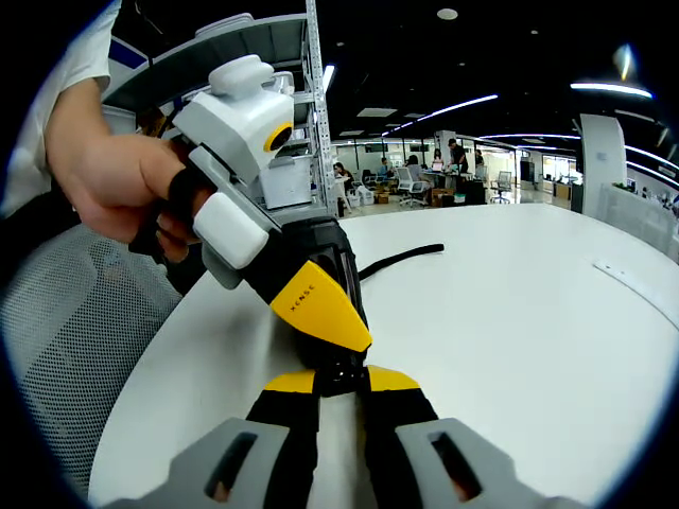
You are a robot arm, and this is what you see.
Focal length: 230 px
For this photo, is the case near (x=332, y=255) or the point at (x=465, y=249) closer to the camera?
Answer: the case near (x=332, y=255)
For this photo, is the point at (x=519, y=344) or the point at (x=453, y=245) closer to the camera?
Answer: the point at (x=519, y=344)
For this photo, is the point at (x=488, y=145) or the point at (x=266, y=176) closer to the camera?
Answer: the point at (x=266, y=176)
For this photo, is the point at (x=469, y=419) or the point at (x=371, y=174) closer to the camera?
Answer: the point at (x=469, y=419)
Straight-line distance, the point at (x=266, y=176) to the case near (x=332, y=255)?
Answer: 106.9 centimeters
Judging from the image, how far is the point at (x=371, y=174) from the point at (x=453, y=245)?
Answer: 581.9 centimeters
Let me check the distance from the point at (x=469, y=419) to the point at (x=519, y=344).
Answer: 7.4 centimeters
